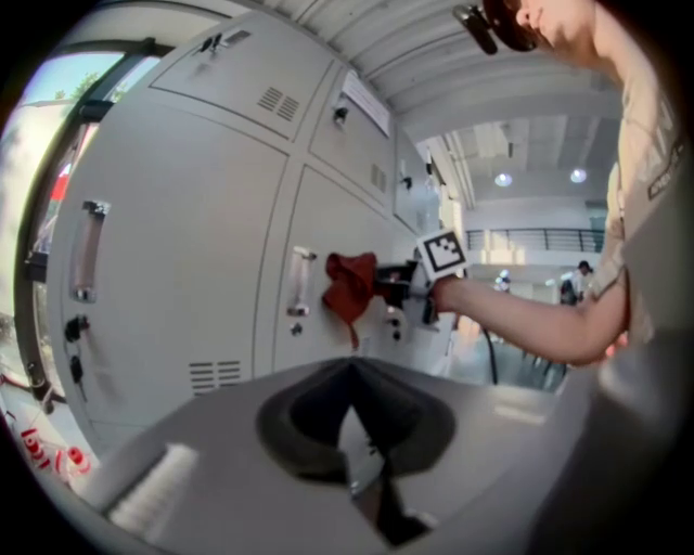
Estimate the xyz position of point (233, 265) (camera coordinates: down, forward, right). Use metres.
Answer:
(-0.016, 0.182, -0.145)

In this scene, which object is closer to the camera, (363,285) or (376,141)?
(363,285)

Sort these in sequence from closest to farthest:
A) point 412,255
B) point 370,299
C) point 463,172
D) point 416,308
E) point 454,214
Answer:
point 416,308, point 370,299, point 412,255, point 463,172, point 454,214

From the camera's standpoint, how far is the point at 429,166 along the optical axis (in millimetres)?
2115

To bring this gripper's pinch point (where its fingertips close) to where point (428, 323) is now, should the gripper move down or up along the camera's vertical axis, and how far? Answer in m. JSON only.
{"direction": "down", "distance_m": 0.022}

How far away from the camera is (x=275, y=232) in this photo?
221 millimetres

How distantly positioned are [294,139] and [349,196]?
154mm

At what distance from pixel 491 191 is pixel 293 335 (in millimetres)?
8082

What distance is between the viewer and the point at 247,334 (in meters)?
0.20

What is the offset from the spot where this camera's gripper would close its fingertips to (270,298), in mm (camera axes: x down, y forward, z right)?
(-24, 109, -119)

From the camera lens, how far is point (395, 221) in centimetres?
46.2

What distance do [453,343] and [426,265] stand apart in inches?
152.70

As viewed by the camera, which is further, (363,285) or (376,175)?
(376,175)

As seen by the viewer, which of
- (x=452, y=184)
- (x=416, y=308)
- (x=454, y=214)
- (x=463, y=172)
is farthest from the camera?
(x=454, y=214)

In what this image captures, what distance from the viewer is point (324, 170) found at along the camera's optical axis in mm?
275

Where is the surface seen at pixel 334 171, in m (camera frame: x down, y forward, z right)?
(-0.212, 0.292, -0.028)

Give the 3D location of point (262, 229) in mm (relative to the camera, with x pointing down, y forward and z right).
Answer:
(-68, 207, -119)

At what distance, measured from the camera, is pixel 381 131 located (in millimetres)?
412

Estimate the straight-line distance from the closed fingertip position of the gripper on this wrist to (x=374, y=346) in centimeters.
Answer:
33.3

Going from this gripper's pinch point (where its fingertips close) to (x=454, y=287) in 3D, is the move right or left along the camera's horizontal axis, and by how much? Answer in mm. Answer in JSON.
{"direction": "right", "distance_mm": 159}

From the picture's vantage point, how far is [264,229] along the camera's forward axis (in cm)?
20.8

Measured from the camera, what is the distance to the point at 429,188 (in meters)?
0.79

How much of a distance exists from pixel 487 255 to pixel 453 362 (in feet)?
16.95

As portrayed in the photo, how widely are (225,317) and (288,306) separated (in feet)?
0.30

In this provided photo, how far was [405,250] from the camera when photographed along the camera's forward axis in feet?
1.69

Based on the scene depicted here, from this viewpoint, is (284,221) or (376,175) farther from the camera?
(376,175)

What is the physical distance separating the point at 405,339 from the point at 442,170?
18.760 ft
